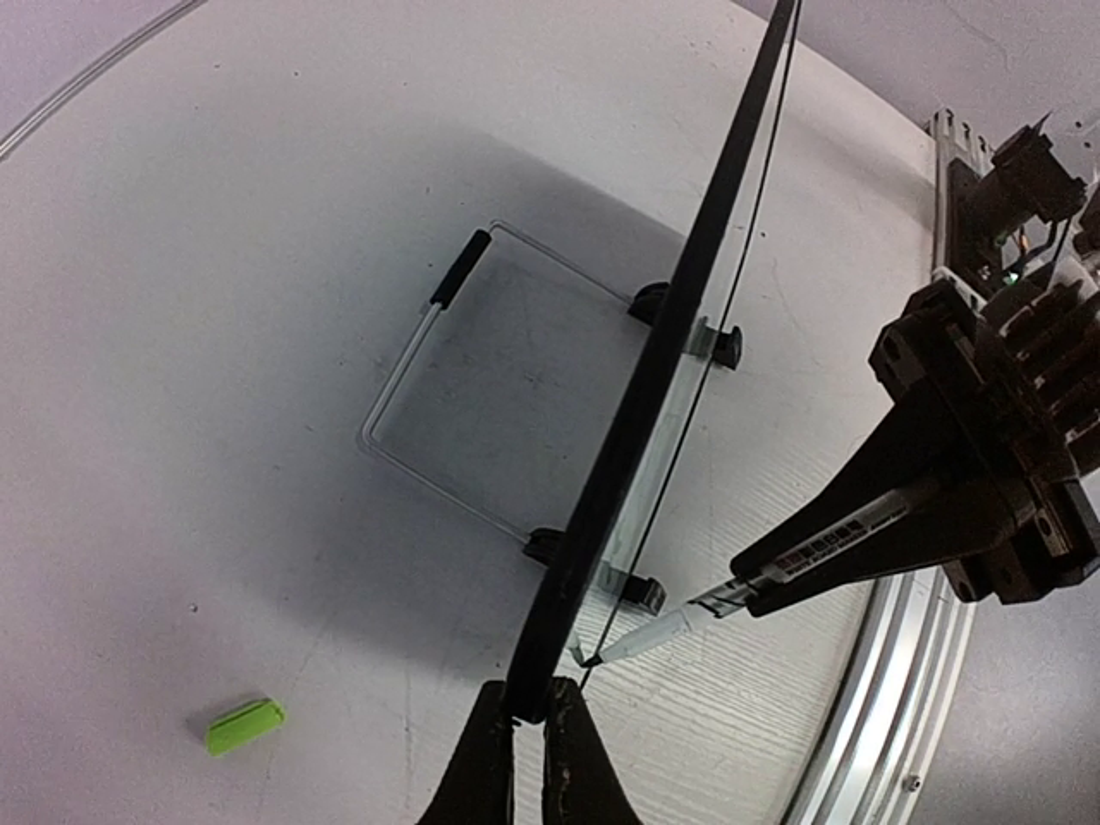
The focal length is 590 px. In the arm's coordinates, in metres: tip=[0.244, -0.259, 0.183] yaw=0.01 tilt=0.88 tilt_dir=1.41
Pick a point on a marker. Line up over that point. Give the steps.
Marker: at (724, 600)
Spot straight below the gripper: (460, 664)
Gap right in the image ≈ 0.072 m
Gap up in the image ≈ 0.021 m
Image right, in the arm's axes = (cos(yaw), sin(yaw)) = (cos(0.01), sin(0.01)) = (1.000, 0.010)
Image up, in the arm's axes = (-sin(yaw), cos(yaw)) = (-0.010, 1.000)
Move = gap right × image right + gap up × image up = 0.072 × (1.000, 0.010) + 0.021 × (-0.010, 1.000) = (0.072, 0.022) m
Target = tip + move = (0.244, -0.259) + (0.072, 0.022) = (0.316, -0.237) m
Length of the move = √(0.072² + 0.022²) = 0.075 m
Lined up before the move (within 0.02 m)? 0.075 ≥ 0.02, so no
